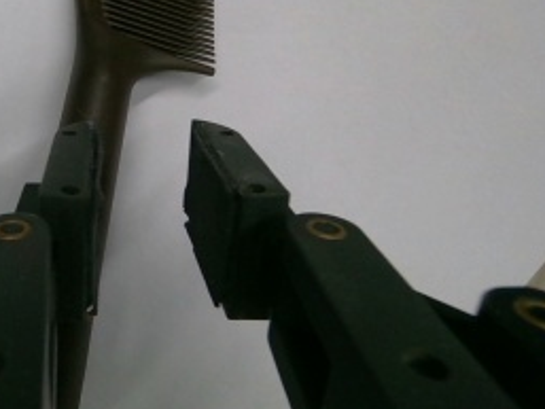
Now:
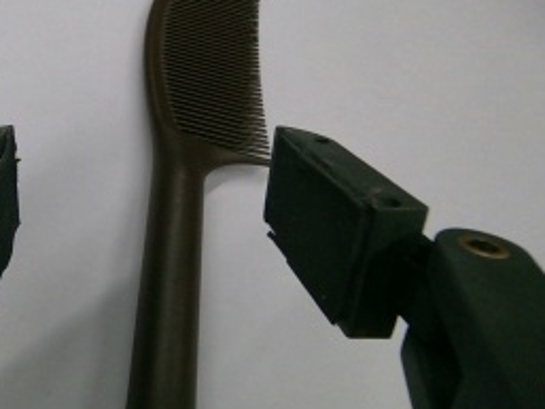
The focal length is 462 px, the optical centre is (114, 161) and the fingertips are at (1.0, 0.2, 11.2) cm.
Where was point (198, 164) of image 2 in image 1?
[126, 68]
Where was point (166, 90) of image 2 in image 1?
out of view
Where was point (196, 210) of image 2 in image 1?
[116, 121]
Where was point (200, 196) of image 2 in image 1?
[124, 105]
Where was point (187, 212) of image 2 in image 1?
[106, 122]
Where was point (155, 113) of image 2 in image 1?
[83, 3]
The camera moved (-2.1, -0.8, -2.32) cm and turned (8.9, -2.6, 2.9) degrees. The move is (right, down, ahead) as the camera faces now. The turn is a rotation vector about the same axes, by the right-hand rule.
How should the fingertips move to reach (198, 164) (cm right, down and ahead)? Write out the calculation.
In image 1: (126, 68)
Lens distortion: small
With the camera's turn undone = (126, 68) rotated by (-8.9, 2.6, -2.9) degrees = (144, 140)
Disparity in x = 144 - 198 = -54 px
Pixels from centre = 144 - 114 = 30 px
Depth = (focal length * move right - pixels from centre * move ahead) / disparity = (462 * (-2.1) - 30 * (-2.32)) / (-54) = (-970.2 - (-69.6)) / (-54) = -900.6 / (-54) = 16.7 cm
Right of the camera = (x - centre x) * depth / focal length = (198 - 114) * 16.7 / 462 = 3.0 cm
Down from the camera = (y - centre y) * depth / focal length = (164 - 161) * 16.7 / 462 = 0.1 cm
From the fingertips = (right, down, depth) - fingertips = (3.0, 0.1, 16.7) - (1.0, 0.2, 11.2) = (2.0, -0.1, 5.5) cm
Would the fingertips close on that exact spot? no
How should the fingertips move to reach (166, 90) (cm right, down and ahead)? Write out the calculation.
In image 1: out of view, so can't triangulate
Estimated depth ~ 18.4 cm
Right of the camera = (x - centre x) * depth / focal length = (166 - 114) * 18.4 / 462 = 2.1 cm
Down from the camera = (y - centre y) * depth / focal length = (90 - 161) * 18.4 / 462 = -2.8 cm
From the fingertips = (right, down, depth) - fingertips = (2.1, -2.8, 18.4) - (1.0, 0.2, 11.2) = (1.1, -3.0, 7.2) cm
Would the fingertips close on that exact spot? no
